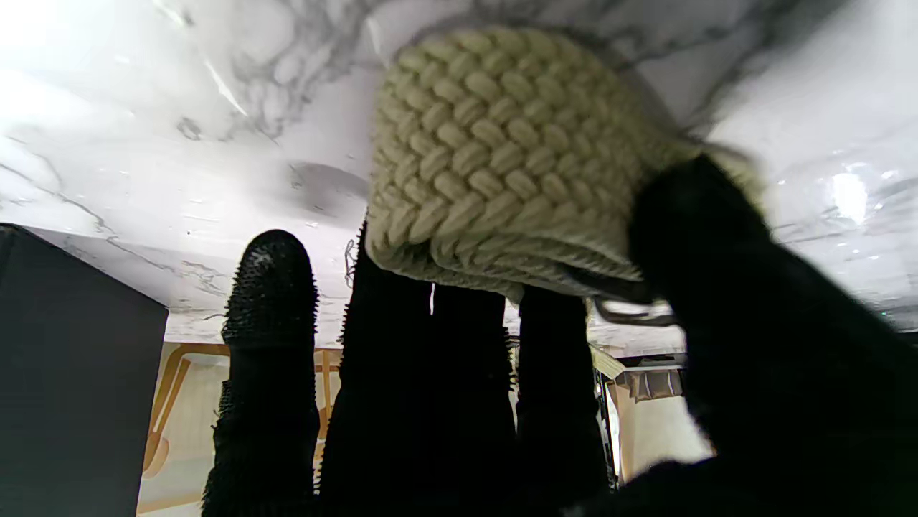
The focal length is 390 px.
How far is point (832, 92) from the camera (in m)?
0.08
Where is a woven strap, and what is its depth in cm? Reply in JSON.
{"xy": [521, 144], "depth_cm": 6.4}
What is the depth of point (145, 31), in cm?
6.3
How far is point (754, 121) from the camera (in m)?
0.09
